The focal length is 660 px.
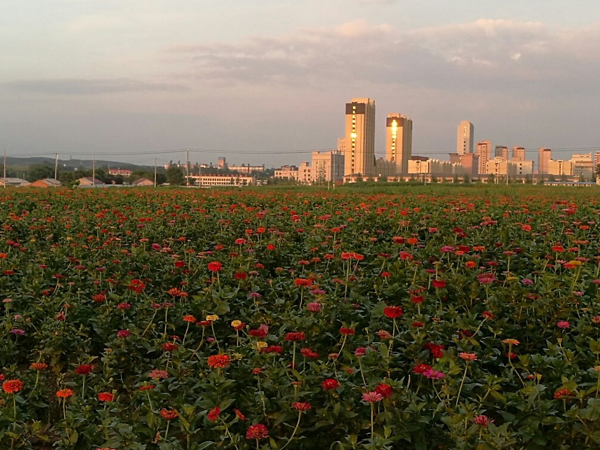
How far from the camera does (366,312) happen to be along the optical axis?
4.78 metres

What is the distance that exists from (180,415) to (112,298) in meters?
2.03

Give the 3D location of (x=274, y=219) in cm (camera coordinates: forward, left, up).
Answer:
(864, 34, 8)

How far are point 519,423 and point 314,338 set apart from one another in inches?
52.8

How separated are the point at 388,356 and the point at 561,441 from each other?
87 cm

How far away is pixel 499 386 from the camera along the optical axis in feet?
10.8

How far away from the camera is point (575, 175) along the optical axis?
6374 cm

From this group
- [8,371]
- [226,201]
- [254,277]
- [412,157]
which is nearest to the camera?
[8,371]

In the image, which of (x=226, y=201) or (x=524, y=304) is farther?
(x=226, y=201)

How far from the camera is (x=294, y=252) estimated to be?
22.2 feet

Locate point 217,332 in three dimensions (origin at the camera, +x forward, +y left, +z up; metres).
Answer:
(4.78, 0.59, -0.77)

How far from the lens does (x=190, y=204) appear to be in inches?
442

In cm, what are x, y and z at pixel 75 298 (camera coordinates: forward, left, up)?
(479, 165, -54)

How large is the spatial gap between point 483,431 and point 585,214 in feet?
23.9

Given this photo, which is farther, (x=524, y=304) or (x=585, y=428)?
(x=524, y=304)

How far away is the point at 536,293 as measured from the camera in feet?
16.0

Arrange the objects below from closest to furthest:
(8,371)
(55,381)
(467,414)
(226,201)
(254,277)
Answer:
1. (467,414)
2. (8,371)
3. (55,381)
4. (254,277)
5. (226,201)

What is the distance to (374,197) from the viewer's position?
41.5ft

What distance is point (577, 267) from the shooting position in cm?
522

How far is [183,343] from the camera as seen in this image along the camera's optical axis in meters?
4.10

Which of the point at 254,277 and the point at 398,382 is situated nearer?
the point at 398,382

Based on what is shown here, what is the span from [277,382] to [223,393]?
0.27 m

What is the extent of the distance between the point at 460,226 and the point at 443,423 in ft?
16.1
